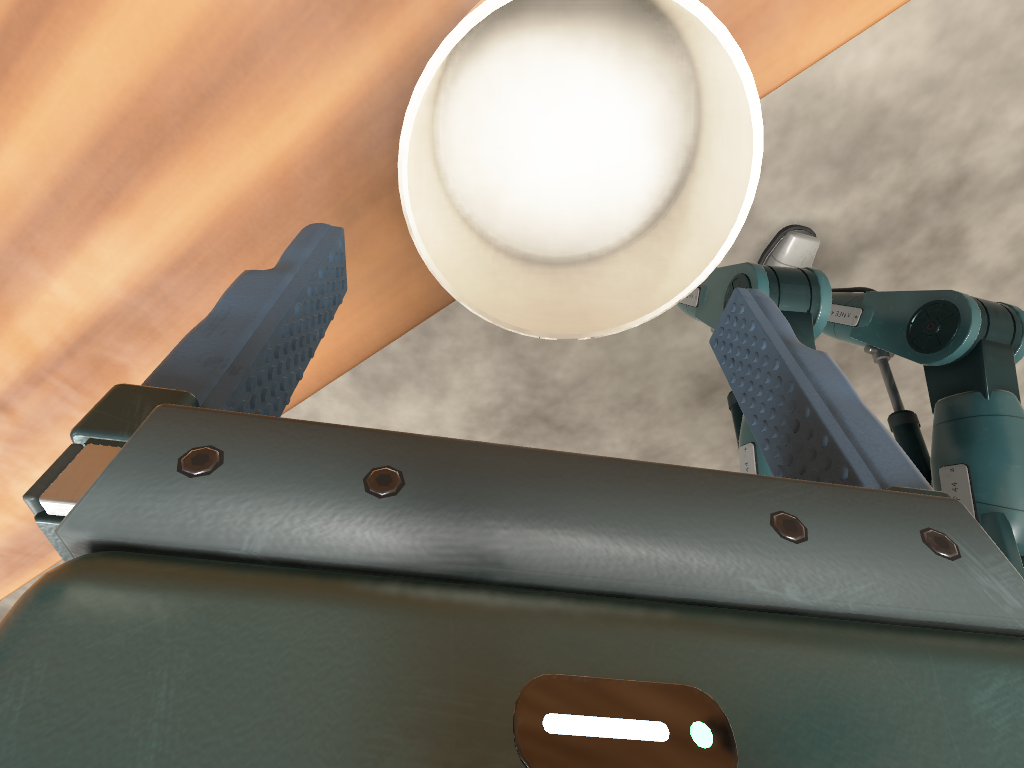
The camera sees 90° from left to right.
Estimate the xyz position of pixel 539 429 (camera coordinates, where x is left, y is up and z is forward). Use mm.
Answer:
(-79, -131, 1477)

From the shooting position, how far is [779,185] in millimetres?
1032

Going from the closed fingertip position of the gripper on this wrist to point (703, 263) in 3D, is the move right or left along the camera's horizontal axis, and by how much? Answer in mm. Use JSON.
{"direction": "right", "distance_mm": 52}

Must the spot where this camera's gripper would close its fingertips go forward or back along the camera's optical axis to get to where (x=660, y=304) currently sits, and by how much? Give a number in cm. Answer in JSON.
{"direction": "forward", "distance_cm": 1.9}

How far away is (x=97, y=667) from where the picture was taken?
0.04m

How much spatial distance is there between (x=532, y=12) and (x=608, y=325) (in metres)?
0.10

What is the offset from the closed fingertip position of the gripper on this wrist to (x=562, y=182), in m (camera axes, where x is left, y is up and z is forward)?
(-0.011, 0.049, 0.047)

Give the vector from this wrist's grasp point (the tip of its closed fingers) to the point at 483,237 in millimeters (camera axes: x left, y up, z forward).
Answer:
(20, 31, 58)

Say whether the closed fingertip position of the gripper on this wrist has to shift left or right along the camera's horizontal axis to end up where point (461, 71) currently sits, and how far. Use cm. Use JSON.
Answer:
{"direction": "left", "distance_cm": 2.5}

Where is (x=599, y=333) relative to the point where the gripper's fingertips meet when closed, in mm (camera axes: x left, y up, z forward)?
(-22, -11, 24)

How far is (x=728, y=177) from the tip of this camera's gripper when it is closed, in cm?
6.8

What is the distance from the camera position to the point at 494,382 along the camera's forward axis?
4.485ft

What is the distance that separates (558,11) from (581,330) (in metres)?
0.10

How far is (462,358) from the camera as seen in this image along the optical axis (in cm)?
131.7

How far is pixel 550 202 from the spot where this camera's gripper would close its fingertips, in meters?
0.07

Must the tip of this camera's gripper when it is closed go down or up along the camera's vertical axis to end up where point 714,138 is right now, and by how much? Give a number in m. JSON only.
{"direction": "up", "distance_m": 0.052}

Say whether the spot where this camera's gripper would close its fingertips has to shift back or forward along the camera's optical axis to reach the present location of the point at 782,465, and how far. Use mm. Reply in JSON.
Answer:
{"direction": "back", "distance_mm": 34}

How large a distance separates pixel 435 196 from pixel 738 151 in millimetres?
98

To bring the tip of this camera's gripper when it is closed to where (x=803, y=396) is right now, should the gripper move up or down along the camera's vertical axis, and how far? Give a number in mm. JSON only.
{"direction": "down", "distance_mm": 31}

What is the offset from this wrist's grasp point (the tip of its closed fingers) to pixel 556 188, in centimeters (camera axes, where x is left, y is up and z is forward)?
(-0.9, 4.7, 4.8)
